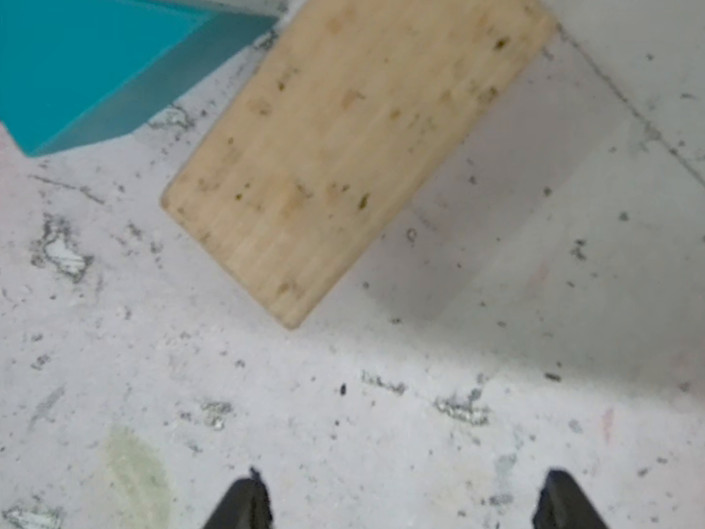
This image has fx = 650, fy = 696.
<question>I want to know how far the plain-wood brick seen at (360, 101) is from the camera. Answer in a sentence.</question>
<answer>The scene depth at the plain-wood brick seen at (360, 101) is 0.092 m.</answer>
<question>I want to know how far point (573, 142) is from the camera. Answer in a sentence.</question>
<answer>The scene depth at point (573, 142) is 0.115 m.</answer>
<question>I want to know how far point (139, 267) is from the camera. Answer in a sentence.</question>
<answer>The scene depth at point (139, 267) is 0.143 m.</answer>
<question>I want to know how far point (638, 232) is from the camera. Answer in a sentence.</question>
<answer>The scene depth at point (638, 232) is 0.117 m.</answer>
